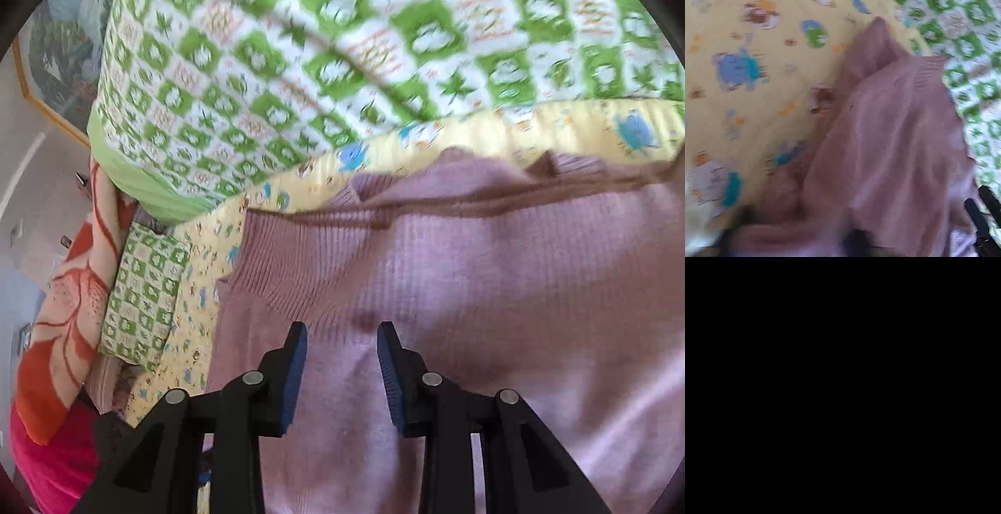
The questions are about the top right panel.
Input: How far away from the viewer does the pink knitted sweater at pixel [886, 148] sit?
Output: approx. 17 centimetres
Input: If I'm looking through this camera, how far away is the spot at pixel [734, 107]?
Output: approx. 12 centimetres
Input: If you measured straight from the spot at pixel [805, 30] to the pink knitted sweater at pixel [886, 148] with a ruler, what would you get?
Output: approx. 12 centimetres
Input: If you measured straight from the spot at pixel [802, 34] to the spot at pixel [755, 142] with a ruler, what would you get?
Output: approx. 11 centimetres
